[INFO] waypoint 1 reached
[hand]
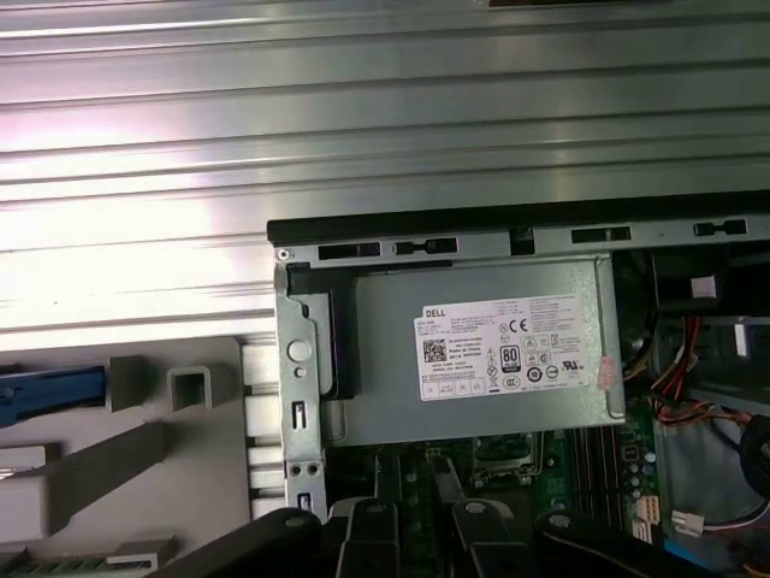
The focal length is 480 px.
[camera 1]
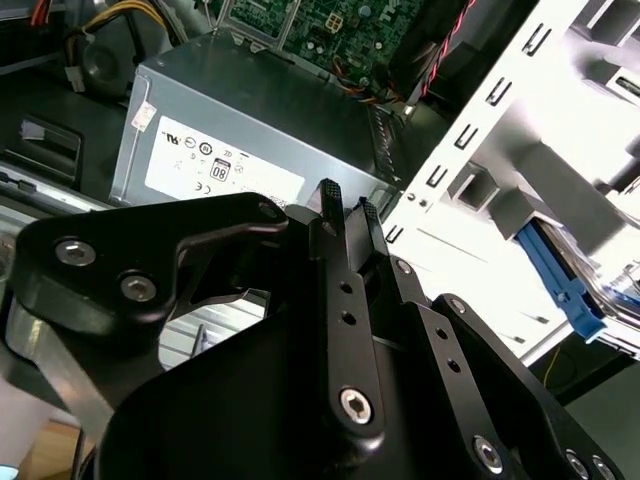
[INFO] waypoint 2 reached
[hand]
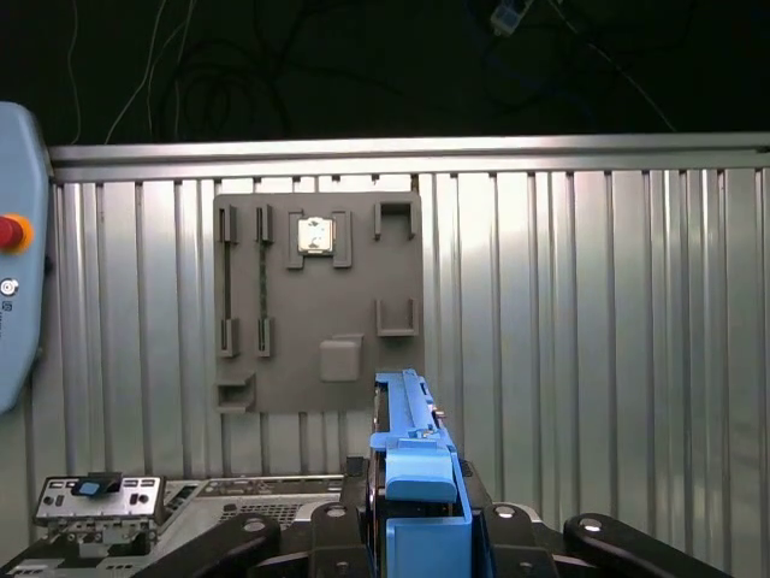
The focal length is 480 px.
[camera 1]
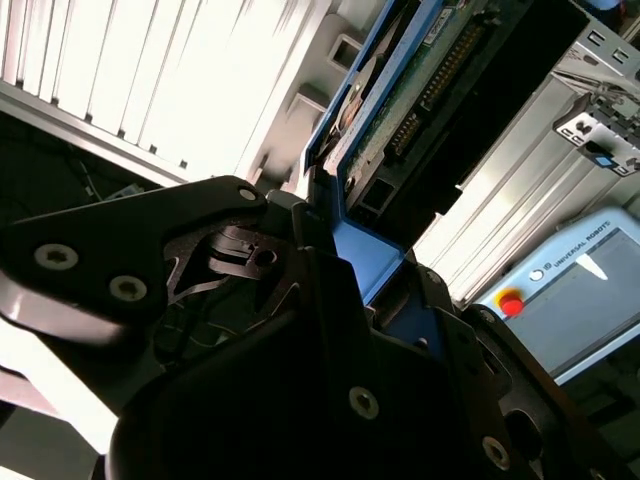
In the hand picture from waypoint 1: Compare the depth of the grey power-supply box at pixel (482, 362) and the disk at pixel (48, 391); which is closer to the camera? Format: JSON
{"result": "grey power-supply box"}
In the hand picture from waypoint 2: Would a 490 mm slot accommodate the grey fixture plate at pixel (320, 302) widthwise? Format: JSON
{"result": true}
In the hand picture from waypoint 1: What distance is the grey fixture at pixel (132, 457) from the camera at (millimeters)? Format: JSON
{"result_mm": 317}
